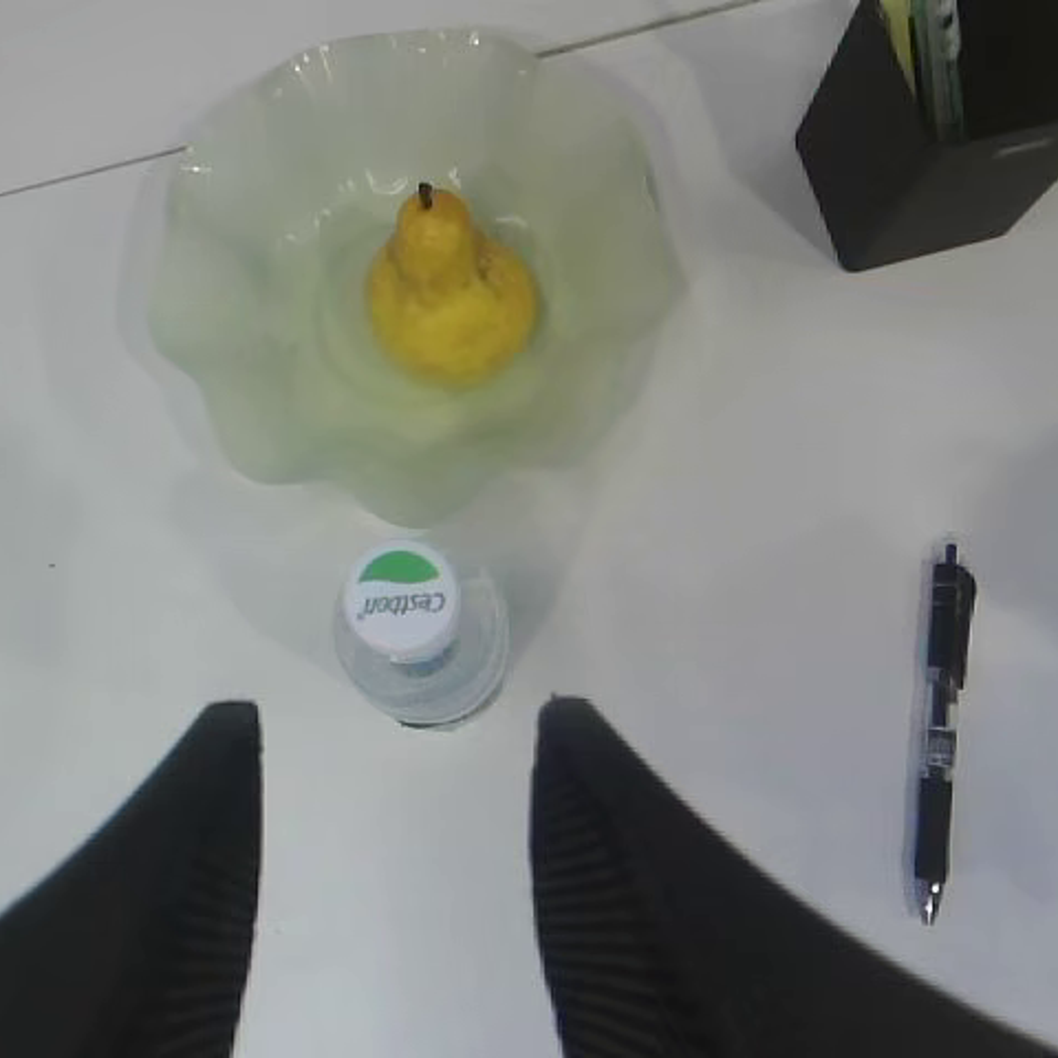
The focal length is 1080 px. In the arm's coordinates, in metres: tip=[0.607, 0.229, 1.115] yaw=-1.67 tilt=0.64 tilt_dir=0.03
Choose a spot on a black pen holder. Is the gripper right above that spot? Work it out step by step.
Black pen holder: pixel (898, 192)
Going straight down, the gripper lands at: (455, 786)
Error right in the image: about 0.174 m
Error up in the image: about 0.224 m
Image right, in the arm's axes = (cos(yaw), sin(yaw)) = (cos(-1.67), sin(-1.67)) = (-0.099, -0.995)
Image up, in the arm's axes = (-sin(yaw), cos(yaw)) = (0.995, -0.099)
Move = error right * image right + error up * image up = 0.174 * (-0.099, -0.995) + 0.224 * (0.995, -0.099) = (0.206, -0.195) m
New position = tip + move = (0.607, 0.229) + (0.206, -0.195) = (0.813, 0.034) m
Distance to move = sqrt(0.206^2 + (-0.195)^2) = 0.284 m
Lined up (within 0.02 m)? 0.284 >= 0.02, so no
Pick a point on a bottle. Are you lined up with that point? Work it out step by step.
Bottle: pixel (419, 629)
Going straight down, the gripper lands at: (455, 786)
Error right in the image: about -0.005 m
Error up in the image: about 0.040 m
Image right, in the arm's axes = (cos(yaw), sin(yaw)) = (cos(-1.67), sin(-1.67)) = (-0.099, -0.995)
Image up, in the arm's axes = (-sin(yaw), cos(yaw)) = (0.995, -0.099)
Move = error right * image right + error up * image up = -0.005 * (-0.099, -0.995) + 0.040 * (0.995, -0.099) = (0.040, 0.001) m
New position = tip + move = (0.607, 0.229) + (0.040, 0.001) = (0.647, 0.230) m
Distance to move = sqrt(0.040^2 + 0.001^2) = 0.040 m
Lined up (within 0.02 m)? 0.040 >= 0.02, so no
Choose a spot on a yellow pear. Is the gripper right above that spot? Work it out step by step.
Yellow pear: pixel (452, 303)
Going straight down, the gripper lands at: (455, 786)
Error right in the image: about 0.002 m
Error up in the image: about 0.185 m
Image right, in the arm's axes = (cos(yaw), sin(yaw)) = (cos(-1.67), sin(-1.67)) = (-0.099, -0.995)
Image up, in the arm's axes = (-sin(yaw), cos(yaw)) = (0.995, -0.099)
Move = error right * image right + error up * image up = 0.002 * (-0.099, -0.995) + 0.185 * (0.995, -0.099) = (0.184, -0.020) m
New position = tip + move = (0.607, 0.229) + (0.184, -0.020) = (0.791, 0.209) m
Distance to move = sqrt(0.184^2 + (-0.020)^2) = 0.185 m
Lined up (within 0.02 m)? 0.185 >= 0.02, so no
